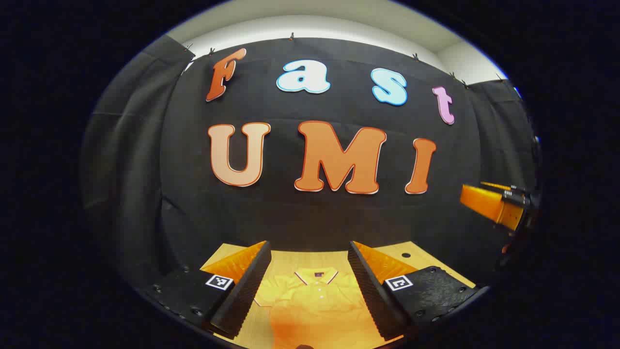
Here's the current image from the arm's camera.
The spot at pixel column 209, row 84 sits 0.548 meters from the camera.
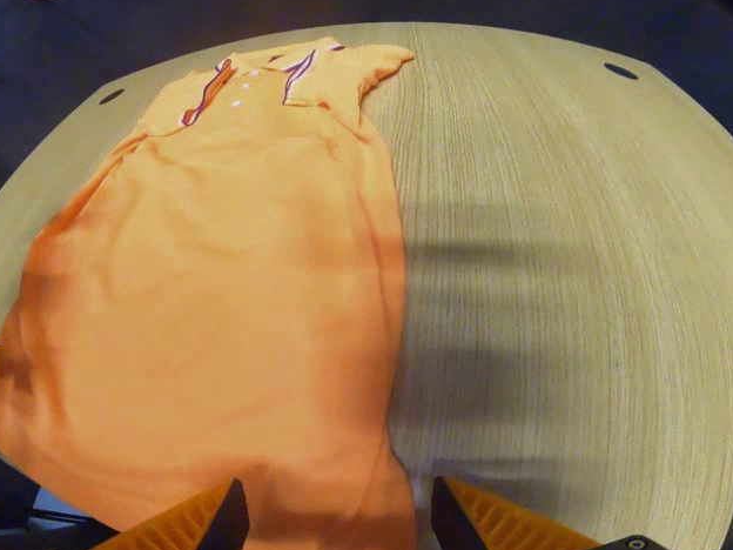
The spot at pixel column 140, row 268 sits 0.213 meters from the camera.
